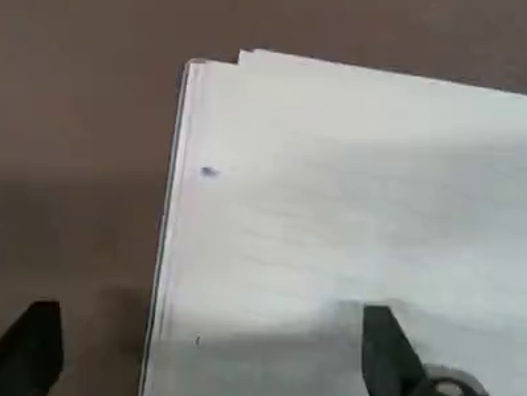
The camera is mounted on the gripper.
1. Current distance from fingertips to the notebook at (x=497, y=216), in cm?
9.0 centimeters away.
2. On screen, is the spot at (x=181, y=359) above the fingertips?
No.
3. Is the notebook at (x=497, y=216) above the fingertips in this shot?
Yes.
